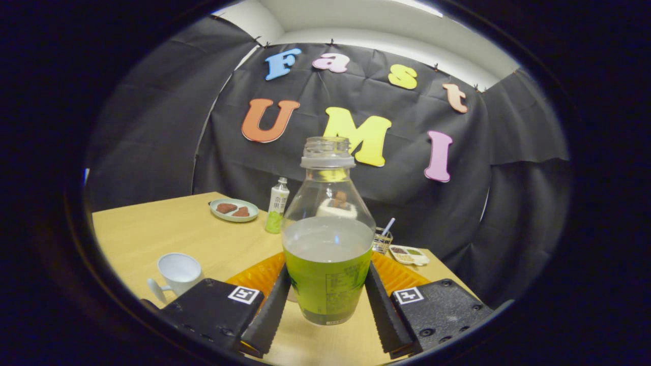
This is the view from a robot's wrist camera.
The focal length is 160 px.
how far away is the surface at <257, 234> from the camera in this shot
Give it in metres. Approx. 0.48 metres
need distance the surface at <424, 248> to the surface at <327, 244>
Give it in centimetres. Approx. 86 centimetres
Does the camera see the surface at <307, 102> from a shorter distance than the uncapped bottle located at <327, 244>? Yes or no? No
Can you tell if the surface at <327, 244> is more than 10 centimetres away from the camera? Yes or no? No
